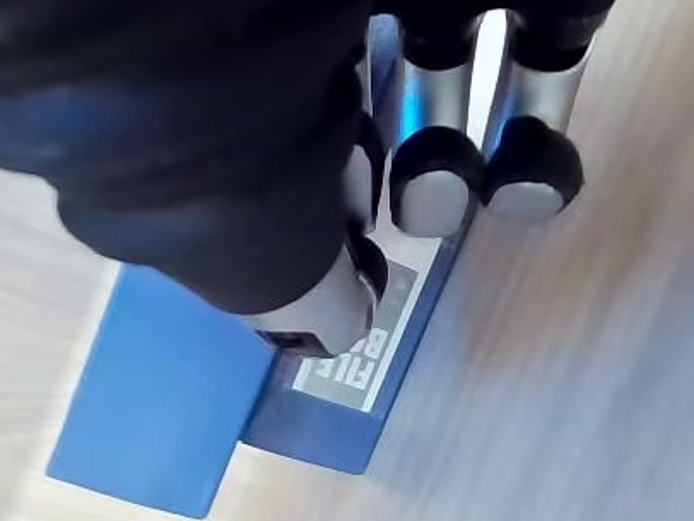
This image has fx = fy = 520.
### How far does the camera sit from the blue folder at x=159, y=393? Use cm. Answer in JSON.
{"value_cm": 15.9}

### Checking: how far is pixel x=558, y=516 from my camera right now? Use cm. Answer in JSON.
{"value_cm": 9.2}

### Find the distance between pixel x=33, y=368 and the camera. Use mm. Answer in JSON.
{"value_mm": 311}

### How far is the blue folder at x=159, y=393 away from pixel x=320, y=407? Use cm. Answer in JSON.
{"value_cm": 5.1}

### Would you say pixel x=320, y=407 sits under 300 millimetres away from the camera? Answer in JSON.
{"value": true}

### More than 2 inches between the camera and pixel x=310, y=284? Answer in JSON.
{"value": true}

